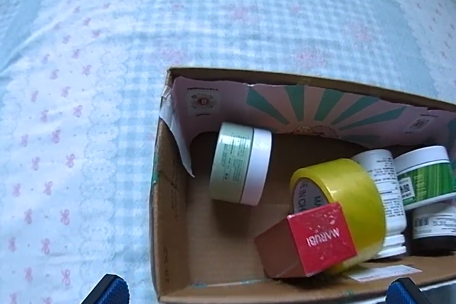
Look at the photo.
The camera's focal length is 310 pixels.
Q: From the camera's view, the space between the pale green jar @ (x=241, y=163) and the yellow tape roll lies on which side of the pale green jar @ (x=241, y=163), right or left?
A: Right.
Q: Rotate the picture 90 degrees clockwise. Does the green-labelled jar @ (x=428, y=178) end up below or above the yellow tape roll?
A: Below.
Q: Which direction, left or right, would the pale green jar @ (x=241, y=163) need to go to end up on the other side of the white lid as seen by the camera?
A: Right.
